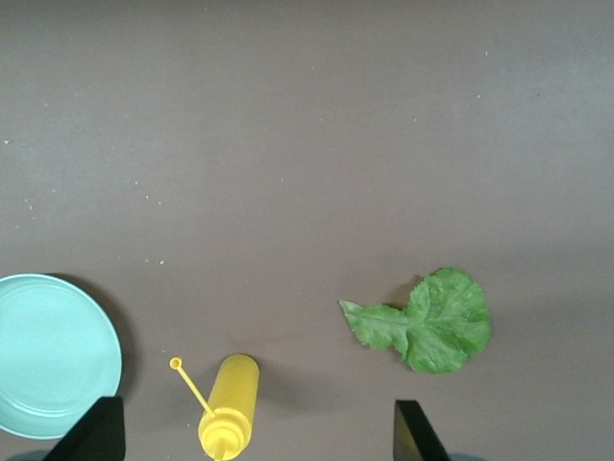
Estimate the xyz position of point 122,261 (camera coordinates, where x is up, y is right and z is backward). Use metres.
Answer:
(-0.037, -0.215, -0.528)

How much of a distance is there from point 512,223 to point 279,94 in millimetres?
297

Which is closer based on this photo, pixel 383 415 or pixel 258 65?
pixel 258 65

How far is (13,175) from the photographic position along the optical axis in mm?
519

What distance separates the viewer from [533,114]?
510 millimetres

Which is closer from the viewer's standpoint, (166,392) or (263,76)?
(263,76)

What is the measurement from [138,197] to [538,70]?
0.46 meters

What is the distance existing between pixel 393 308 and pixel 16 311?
0.44 meters

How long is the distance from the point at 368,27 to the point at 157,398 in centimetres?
49.2

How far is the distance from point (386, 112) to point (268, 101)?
0.426 ft

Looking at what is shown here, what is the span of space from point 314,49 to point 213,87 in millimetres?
118

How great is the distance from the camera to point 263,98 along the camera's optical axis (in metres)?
0.51

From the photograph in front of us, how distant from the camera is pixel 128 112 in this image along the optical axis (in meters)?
0.51

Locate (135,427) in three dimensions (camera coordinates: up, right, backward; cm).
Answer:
(-24.2, -21.0, -54.9)

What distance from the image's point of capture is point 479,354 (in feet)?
1.76

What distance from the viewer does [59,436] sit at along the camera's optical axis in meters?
0.52

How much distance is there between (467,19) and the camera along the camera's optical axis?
50.1cm

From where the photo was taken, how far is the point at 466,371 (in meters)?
0.54

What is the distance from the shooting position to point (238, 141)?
0.51 metres

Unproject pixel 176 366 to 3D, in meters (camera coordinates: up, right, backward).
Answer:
(-0.120, -0.115, -0.398)
